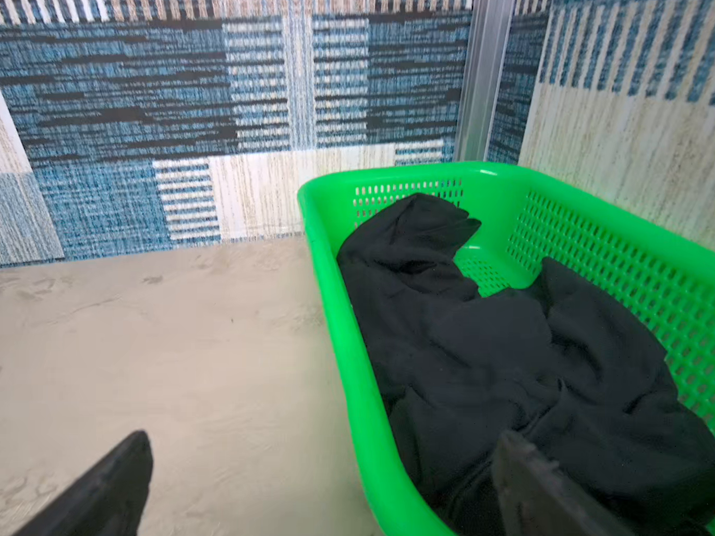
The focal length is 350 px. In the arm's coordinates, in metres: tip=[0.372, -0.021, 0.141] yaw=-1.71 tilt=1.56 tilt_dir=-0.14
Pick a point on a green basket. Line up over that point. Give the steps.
Green basket: pixel (371, 383)
Going straight down, the gripper lands: below the picture
Offset right in the picture ≈ 0.023 m
Offset up in the picture ≈ 0.055 m
Picture right, in the arm's axes = (cos(yaw), sin(yaw)) = (cos(-1.71), sin(-1.71)) = (-0.139, -0.990)
Picture up, in the arm's axes = (-sin(yaw), cos(yaw)) = (0.990, -0.139)
Move = offset right × picture right + offset up × picture up = 0.023 × (-0.139, -0.990) + 0.055 × (0.990, -0.139) = (0.051, -0.030) m
Goal = tip + move = (0.372, -0.021) + (0.051, -0.030) = (0.423, -0.051) m
Length of the move = √(0.051² + (-0.030)²) = 0.059 m
Lined up to begin with (within 0.02 m)? 0.059 ≥ 0.02, so no
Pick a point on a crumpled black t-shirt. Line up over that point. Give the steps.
Crumpled black t-shirt: pixel (506, 355)
Going straight down, the gripper lands: below the picture
Offset right in the picture ≈ 0.117 m
Offset up in the picture ≈ 0.111 m
Picture right, in the arm's axes = (cos(yaw), sin(yaw)) = (cos(-1.71), sin(-1.71)) = (-0.139, -0.990)
Picture up, in the arm's axes = (-sin(yaw), cos(yaw)) = (0.990, -0.139)
Move = offset right × picture right + offset up × picture up = 0.117 × (-0.139, -0.990) + 0.111 × (0.990, -0.139) = (0.094, -0.131) m
Goal = tip + move = (0.372, -0.021) + (0.094, -0.131) = (0.466, -0.152) m
Length of the move = √(0.094² + (-0.131)²) = 0.161 m
Lined up to begin with (within 0.02 m)? 0.161 ≥ 0.02, so no
